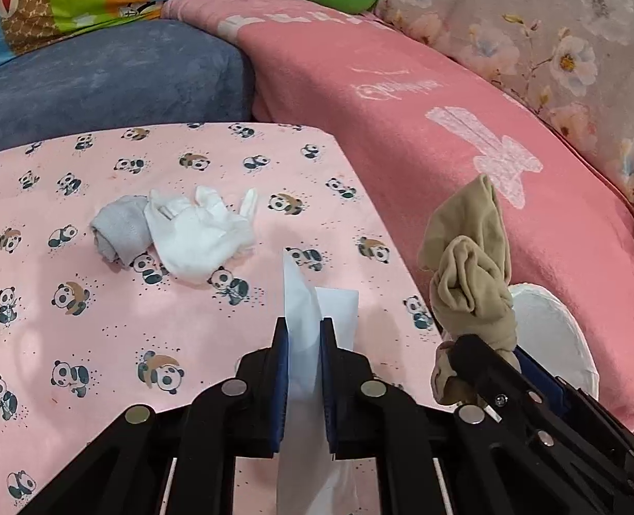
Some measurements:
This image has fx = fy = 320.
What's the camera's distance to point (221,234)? The estimated depth of point (221,234) from the camera is 24.6 cm.
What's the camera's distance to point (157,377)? The estimated depth of point (157,377) from the camera is 19.5 cm.
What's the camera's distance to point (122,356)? The estimated depth of point (122,356) from the camera is 19.4 cm.
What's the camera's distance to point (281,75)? The estimated depth of point (281,75) from the camera is 52.1 cm.
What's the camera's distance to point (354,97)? The estimated depth of point (354,97) from the camera is 44.7 cm.
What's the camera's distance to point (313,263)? The estimated depth of point (313,263) from the camera is 29.0 cm.
